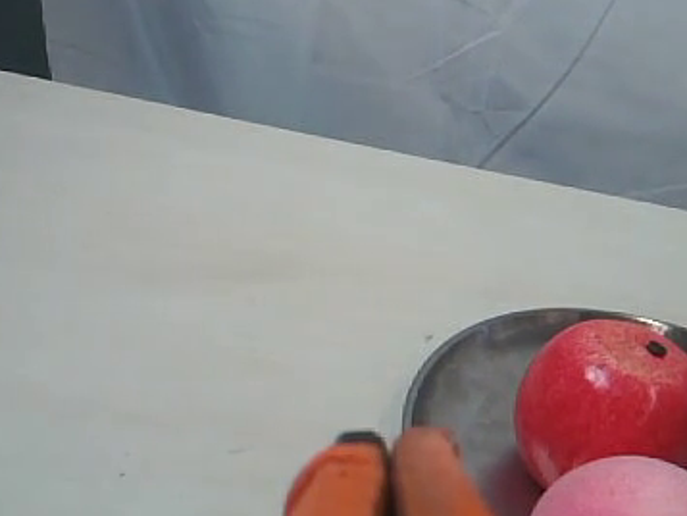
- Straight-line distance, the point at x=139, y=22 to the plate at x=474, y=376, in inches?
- Approx. 20.7 in
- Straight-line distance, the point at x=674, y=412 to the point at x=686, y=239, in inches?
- Approx. 12.8 in
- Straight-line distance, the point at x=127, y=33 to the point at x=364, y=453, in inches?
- Approx. 31.4 in
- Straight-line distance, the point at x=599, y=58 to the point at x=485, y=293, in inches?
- Approx. 13.0 in
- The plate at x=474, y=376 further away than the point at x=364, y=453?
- Yes
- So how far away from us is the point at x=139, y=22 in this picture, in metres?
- Approx. 0.840 m
